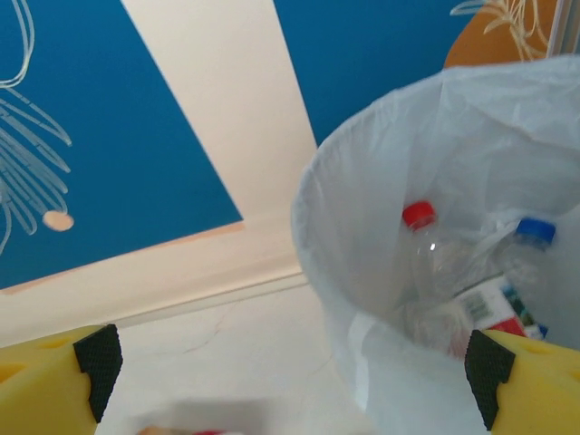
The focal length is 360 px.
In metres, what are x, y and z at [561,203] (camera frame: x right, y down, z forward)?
(0.239, -0.012, 0.309)

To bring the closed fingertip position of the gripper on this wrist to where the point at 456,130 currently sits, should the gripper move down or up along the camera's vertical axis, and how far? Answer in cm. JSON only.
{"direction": "up", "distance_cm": 11.1}

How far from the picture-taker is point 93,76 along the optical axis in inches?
13.38

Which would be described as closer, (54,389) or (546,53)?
(54,389)

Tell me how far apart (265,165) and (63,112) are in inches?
8.60

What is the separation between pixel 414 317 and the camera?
1.130 ft

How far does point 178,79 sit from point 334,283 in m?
0.265

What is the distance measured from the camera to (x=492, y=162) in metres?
0.324

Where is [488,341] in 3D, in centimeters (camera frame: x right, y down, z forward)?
(4.8, 3.0, 8.5)

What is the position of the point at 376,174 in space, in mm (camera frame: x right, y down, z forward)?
(79, -39, 319)

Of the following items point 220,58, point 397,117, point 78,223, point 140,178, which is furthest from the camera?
point 78,223

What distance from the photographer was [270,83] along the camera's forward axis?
1.177ft

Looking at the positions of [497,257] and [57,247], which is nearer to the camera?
[497,257]

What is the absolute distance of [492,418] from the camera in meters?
0.084

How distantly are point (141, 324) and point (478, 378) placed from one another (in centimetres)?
58.7

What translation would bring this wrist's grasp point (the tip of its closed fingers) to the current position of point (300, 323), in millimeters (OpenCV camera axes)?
(16, 115, 403)

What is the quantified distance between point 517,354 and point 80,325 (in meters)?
0.709

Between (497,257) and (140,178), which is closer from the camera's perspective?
(497,257)

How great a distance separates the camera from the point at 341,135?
0.290 meters

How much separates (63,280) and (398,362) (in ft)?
1.808

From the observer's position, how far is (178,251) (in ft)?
1.695

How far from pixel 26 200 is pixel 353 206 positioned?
399mm

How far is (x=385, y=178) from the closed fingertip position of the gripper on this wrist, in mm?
258

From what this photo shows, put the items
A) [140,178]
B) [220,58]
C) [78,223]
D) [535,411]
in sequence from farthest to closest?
[78,223] → [140,178] → [220,58] → [535,411]

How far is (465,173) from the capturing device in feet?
1.107

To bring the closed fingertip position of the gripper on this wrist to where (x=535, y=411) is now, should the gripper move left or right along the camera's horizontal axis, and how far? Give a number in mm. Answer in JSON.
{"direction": "right", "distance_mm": 47}

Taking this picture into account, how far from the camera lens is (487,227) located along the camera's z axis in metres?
0.366
